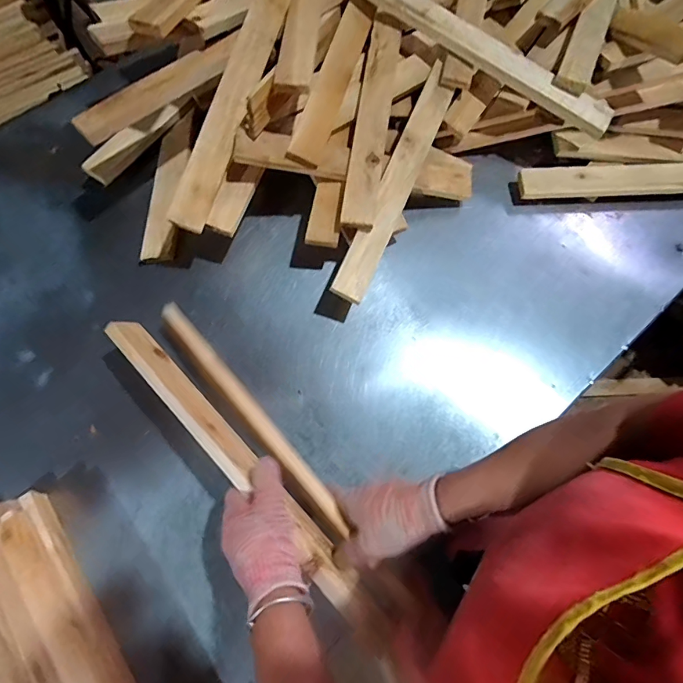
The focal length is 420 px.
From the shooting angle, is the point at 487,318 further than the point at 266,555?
Yes

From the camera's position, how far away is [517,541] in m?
0.272

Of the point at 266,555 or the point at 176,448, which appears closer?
the point at 266,555

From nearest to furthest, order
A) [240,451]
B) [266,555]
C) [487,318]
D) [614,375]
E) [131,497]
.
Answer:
[266,555], [240,451], [131,497], [487,318], [614,375]

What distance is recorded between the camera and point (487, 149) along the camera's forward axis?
781 mm

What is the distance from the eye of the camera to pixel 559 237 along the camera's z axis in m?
0.723

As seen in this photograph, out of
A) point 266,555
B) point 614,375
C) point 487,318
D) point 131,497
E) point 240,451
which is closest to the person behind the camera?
point 266,555

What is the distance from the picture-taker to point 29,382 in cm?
62.6

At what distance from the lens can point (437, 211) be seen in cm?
73.4

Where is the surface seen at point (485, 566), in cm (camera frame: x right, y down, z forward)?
(9.4, 14.7, 27.4)

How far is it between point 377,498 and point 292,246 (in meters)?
0.426

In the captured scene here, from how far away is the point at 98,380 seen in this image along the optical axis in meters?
0.626

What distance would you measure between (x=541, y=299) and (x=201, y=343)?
54.1 centimetres

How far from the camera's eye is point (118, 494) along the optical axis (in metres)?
0.577

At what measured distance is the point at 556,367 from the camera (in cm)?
65.4

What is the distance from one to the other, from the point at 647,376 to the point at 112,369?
1632 mm

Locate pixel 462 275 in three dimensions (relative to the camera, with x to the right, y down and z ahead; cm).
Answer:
(20.3, -11.0, 70.5)

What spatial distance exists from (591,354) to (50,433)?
81.8 centimetres

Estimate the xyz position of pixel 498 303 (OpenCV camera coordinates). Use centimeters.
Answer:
(26.0, -6.3, 69.4)

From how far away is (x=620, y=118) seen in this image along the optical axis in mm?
763

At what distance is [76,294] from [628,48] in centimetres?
100.9

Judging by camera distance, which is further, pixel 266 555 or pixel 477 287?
pixel 477 287

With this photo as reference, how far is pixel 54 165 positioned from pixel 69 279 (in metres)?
0.227
